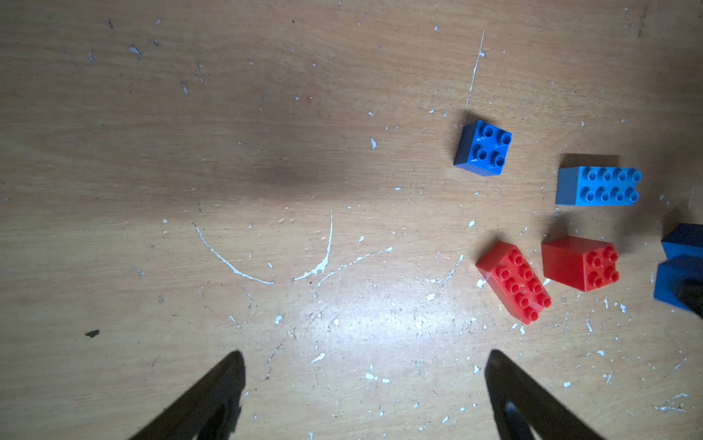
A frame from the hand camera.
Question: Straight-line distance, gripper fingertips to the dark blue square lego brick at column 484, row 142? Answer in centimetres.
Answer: 17.7cm in a straight line.

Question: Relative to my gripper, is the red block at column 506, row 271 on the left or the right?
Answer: Right, as far as I can tell.

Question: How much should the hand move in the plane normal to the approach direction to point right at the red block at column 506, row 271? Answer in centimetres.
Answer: It's 12.9cm to the right and 4.3cm down.

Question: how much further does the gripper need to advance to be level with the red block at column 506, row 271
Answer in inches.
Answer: That'd be 4.2in.

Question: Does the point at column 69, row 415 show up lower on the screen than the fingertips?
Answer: Yes.

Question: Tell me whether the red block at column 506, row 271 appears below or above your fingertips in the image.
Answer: The red block at column 506, row 271 appears above the fingertips in the image.

